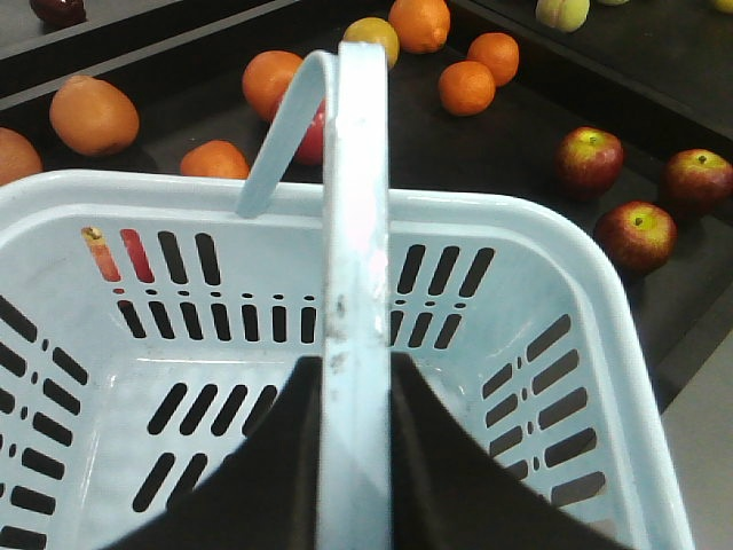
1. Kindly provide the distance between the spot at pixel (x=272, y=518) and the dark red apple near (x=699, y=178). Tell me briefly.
27 inches
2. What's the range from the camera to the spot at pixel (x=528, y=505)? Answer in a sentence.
It's roughly 3 inches from the lens.
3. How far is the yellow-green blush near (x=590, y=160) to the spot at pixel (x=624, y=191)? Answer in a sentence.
It comes to 4 inches.
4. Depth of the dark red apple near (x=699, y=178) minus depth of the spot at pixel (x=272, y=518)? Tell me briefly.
Something like 22 inches.
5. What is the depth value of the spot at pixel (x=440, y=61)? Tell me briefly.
Somewhere near 34 inches.
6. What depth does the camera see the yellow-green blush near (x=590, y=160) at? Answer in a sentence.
Its depth is about 25 inches.
